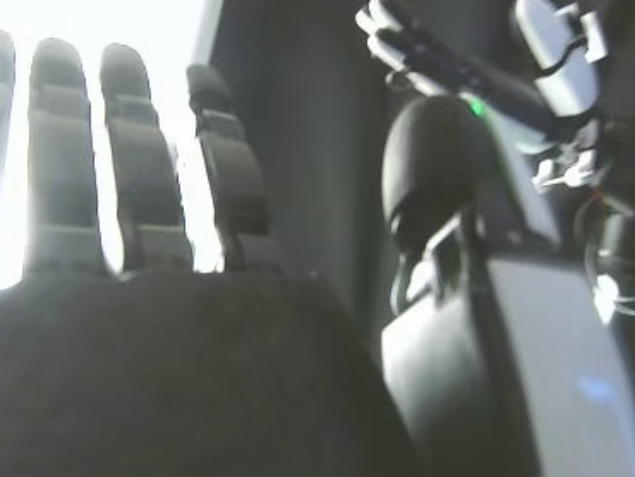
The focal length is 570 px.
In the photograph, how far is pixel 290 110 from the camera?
0.972 metres

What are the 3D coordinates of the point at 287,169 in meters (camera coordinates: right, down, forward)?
(-0.053, -0.121, 0.993)

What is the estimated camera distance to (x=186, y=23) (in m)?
0.887

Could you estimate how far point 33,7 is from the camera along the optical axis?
0.670m

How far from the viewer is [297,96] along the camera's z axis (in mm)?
966

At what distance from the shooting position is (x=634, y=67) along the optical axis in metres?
0.894

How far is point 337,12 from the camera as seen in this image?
0.931m

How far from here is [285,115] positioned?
3.198 ft

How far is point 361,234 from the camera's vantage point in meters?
1.001

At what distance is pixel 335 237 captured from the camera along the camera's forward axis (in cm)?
100.7
